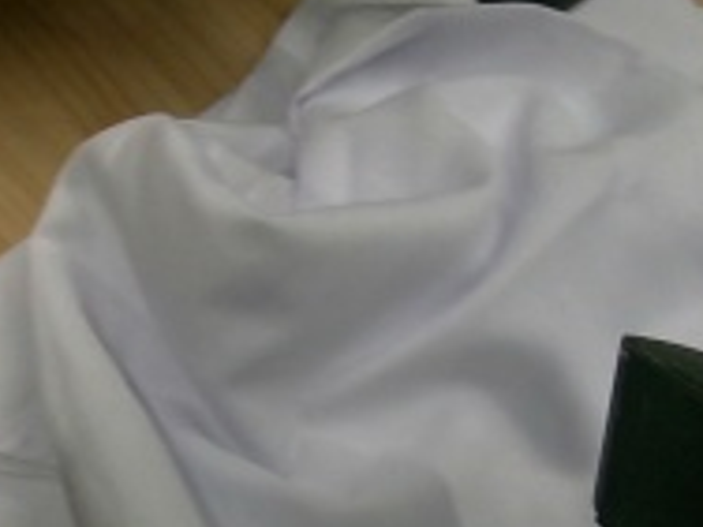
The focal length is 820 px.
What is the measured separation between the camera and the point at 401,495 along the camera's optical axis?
0.125m

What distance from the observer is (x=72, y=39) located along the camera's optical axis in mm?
200

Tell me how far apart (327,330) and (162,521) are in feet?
0.159

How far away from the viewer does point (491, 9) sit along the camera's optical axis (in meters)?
0.177

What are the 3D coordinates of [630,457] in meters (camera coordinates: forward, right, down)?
(0.095, 0.031, 0.022)

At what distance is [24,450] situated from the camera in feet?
0.410

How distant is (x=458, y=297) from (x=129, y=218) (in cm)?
6.1

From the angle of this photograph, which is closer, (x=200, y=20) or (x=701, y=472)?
(x=701, y=472)

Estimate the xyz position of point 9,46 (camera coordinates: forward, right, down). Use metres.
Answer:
(0.194, -0.085, -0.054)

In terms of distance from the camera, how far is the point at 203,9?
0.217 m

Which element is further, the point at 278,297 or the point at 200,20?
the point at 200,20

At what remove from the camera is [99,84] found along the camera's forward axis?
7.57 inches

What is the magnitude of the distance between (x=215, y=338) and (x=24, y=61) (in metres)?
0.099

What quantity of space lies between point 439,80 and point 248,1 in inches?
2.69

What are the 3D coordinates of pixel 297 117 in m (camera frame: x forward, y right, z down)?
(0.180, -0.012, -0.032)

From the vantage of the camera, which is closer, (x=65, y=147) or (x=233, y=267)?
(x=233, y=267)

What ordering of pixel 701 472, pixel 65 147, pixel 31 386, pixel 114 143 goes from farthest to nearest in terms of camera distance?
pixel 65 147
pixel 114 143
pixel 31 386
pixel 701 472

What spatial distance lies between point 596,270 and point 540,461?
0.042 m

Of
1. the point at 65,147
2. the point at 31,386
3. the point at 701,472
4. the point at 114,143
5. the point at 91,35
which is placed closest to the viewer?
the point at 701,472

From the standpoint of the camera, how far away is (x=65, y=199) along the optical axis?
0.152m

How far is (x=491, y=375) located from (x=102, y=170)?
0.263ft

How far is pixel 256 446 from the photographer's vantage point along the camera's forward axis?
13.1cm

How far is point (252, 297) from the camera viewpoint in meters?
0.139
